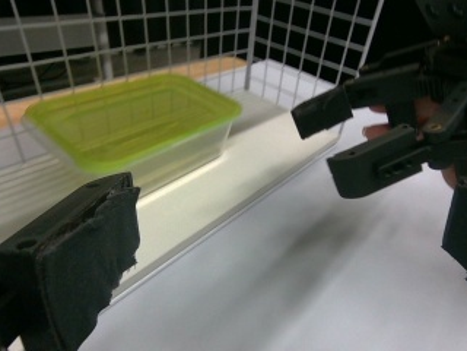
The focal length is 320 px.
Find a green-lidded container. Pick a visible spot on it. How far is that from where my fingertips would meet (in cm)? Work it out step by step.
Where the fingertips would meet: at (288, 196), depth ~ 11.4 cm
Green-lidded container: at (146, 126), depth ~ 31.8 cm
Ahead = object depth - fingertip depth = 31.8 - 11.4 = 20.4 cm
Right of the fingertips ~ -12.5 cm
Down from the fingertips ~ -5.7 cm
Straight-line distance = sqrt(ahead**2 + right**2 + down**2) = sqrt(20.4**2 + (-12.5)**2 + (-5.7)**2) = 24.6 cm
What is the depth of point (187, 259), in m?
0.231
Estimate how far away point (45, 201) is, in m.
0.237
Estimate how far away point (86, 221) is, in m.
0.067
